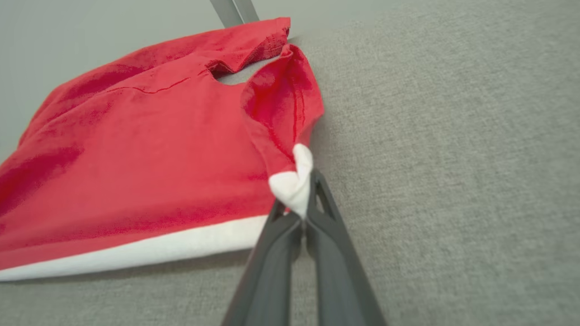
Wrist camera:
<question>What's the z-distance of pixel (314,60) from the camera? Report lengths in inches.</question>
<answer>8.9 in from the camera.</answer>
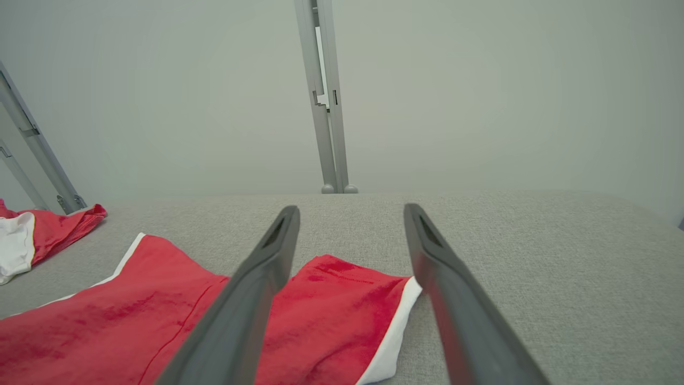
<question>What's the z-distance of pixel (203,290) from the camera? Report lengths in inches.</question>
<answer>8.9 in from the camera.</answer>
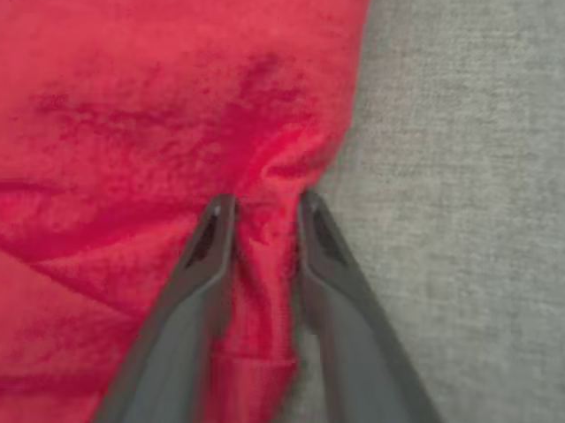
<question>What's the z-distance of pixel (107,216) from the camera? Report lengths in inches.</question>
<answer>3.6 in from the camera.</answer>
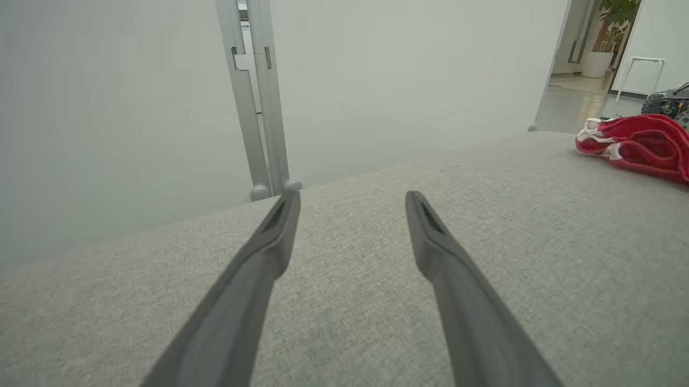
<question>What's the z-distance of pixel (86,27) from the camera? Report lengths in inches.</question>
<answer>13.4 in from the camera.</answer>
